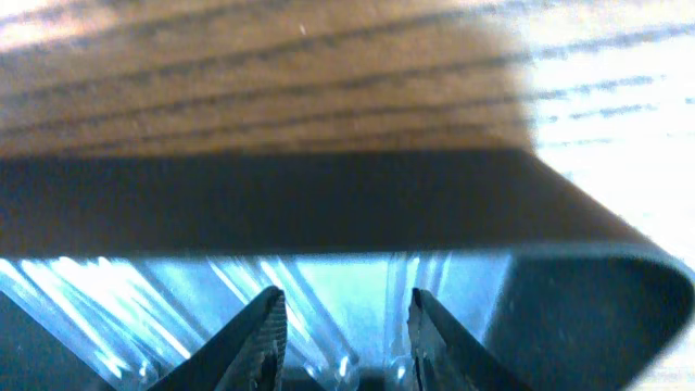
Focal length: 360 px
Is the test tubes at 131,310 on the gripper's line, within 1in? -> No.
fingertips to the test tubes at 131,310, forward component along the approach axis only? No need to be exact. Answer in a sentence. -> Moving straight along its axis, the tool tip reaches the level of the test tubes at 131,310 after 1in.
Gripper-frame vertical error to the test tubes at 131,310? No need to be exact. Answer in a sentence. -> The up/down offset of the test tubes at 131,310 from the tool axis, in the end effector's frame, is 1in down.
